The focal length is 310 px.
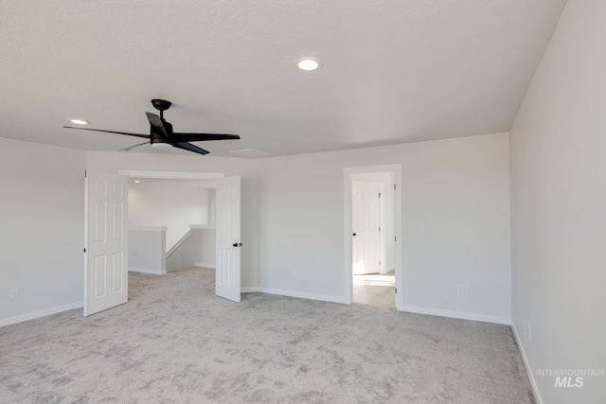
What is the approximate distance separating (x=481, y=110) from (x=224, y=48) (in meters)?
2.39

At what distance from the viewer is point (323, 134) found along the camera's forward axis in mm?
3814

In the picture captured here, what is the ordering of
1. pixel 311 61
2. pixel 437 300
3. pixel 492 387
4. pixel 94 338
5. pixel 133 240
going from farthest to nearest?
pixel 133 240
pixel 437 300
pixel 94 338
pixel 492 387
pixel 311 61

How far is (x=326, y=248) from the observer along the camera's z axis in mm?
4922

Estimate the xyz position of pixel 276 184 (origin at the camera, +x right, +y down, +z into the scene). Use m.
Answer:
(-0.46, -0.30, 5.30)

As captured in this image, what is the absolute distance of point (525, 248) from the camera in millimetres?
2814

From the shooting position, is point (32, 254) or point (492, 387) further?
point (32, 254)

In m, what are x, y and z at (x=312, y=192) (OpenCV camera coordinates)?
(0.16, -0.15, 5.02)

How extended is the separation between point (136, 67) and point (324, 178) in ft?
10.8

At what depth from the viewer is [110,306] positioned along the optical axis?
4.54 meters

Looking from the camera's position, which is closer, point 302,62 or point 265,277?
point 302,62

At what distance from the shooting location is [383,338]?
3.43 meters

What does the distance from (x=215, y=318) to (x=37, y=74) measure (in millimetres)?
3142

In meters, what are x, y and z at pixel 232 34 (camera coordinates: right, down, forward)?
(-0.37, -0.87, 1.64)

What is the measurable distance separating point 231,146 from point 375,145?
2024mm

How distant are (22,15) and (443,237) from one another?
14.3 feet

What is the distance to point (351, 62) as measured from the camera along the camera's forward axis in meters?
1.96

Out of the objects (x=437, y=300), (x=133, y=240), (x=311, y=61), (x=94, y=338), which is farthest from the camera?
(x=133, y=240)

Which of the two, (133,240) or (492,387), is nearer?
(492,387)

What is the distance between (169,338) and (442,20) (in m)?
3.74

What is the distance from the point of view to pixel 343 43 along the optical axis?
1.74 meters

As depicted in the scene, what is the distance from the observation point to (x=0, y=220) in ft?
12.8

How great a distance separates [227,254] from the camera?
5.09 metres
